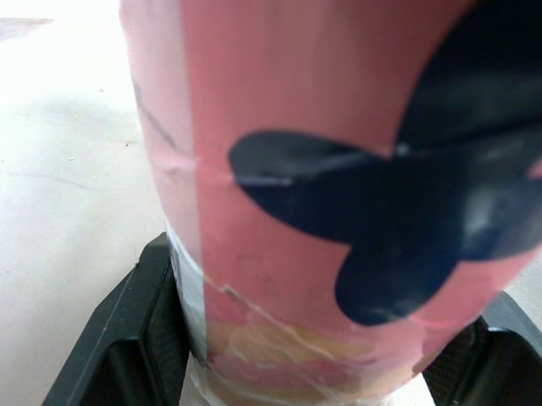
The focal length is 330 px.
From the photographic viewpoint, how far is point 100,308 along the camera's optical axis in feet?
0.207

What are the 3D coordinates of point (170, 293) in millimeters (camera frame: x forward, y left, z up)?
(66, 20, -18)

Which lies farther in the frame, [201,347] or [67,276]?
[67,276]

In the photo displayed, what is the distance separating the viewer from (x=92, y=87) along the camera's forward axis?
0.174 metres

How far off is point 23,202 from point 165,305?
0.089 meters

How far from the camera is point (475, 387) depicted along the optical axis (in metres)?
0.064

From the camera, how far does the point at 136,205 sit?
0.398ft

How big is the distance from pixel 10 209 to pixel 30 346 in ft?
0.177

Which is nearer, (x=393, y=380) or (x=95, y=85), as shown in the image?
(x=393, y=380)

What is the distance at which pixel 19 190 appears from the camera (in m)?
0.120

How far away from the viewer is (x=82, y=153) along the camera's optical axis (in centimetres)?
13.9

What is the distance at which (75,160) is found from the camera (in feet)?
0.444

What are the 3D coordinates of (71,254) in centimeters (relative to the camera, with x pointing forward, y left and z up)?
(10.5, 6.4, -1.6)

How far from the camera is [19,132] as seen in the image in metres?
0.144

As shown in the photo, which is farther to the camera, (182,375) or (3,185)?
(3,185)

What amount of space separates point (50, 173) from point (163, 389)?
0.104 m

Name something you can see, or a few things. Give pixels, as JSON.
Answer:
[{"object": "tube", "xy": [338, 194]}]

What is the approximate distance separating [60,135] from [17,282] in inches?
2.95
